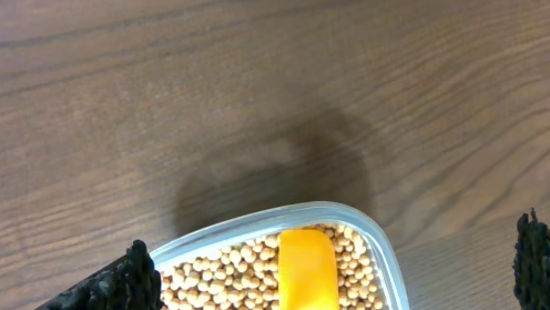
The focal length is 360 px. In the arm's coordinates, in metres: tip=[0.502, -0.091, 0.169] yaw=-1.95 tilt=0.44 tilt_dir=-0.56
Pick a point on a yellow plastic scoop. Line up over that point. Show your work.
Yellow plastic scoop: at (307, 253)
Going straight down, the gripper lands at: (303, 184)
Error right in the picture ~ 0.001 m
Error up in the picture ~ -0.029 m
Picture right, in the arm's axes = (cos(yaw), sin(yaw)) = (cos(-1.95), sin(-1.95)) = (-0.370, -0.929)
Picture up, in the arm's axes = (-sin(yaw), cos(yaw)) = (0.929, -0.370)
Move = error right * picture right + error up * picture up = 0.001 * (-0.370, -0.929) + (-0.029) * (0.929, -0.370) = (-0.027, 0.010) m
Target = tip + move = (0.502, -0.091) + (-0.027, 0.010) = (0.475, -0.081) m
Distance to move = sqrt((-0.027)**2 + 0.010**2) = 0.029 m
Lined up to begin with (within 0.02 m)? 0.029 >= 0.02, so no
